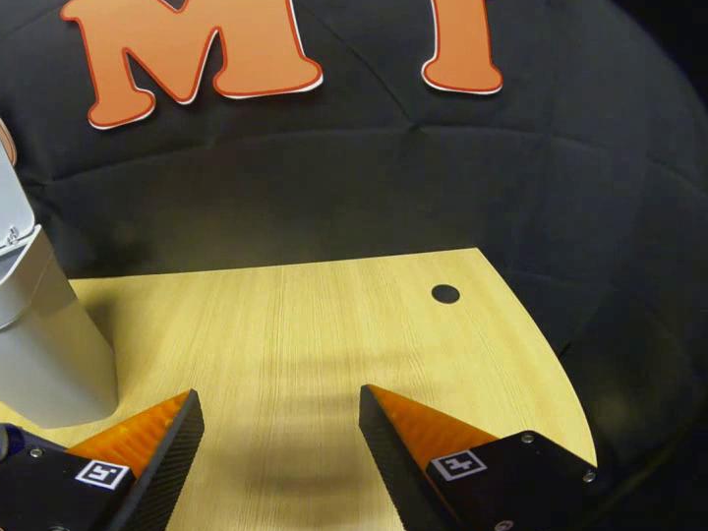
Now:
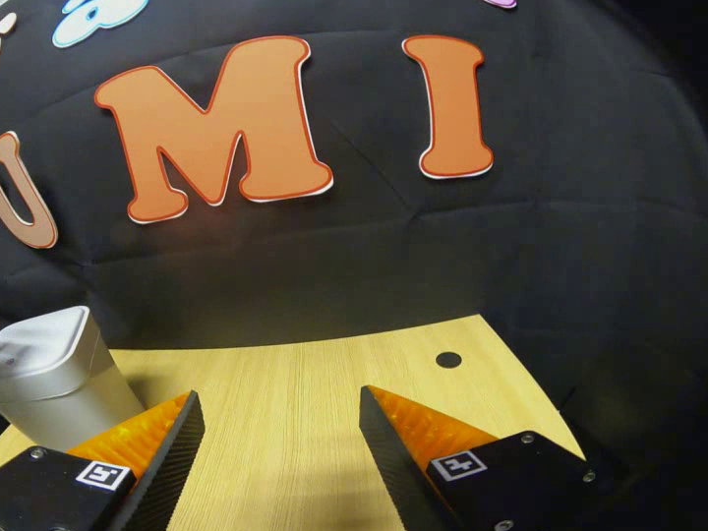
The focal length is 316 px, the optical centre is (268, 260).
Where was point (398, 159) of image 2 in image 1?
[398, 66]
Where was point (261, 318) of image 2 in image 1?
[237, 236]
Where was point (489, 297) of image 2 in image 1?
[489, 230]
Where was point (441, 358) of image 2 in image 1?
[437, 291]
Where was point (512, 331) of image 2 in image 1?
[513, 272]
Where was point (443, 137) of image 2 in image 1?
[449, 50]
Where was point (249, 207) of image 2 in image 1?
[224, 105]
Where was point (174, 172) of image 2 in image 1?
[140, 71]
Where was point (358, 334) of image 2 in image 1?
[345, 259]
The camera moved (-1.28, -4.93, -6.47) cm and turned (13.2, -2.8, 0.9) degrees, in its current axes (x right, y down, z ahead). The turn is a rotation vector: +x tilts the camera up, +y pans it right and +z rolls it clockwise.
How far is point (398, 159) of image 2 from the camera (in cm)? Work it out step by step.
In image 1: (398, 66)
Lens distortion: too large to triangulate
Depth by eye ≈ 46.6 cm
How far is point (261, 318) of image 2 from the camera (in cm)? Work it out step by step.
In image 1: (237, 236)
Lens distortion: too large to triangulate
Depth by eye ≈ 62.9 cm
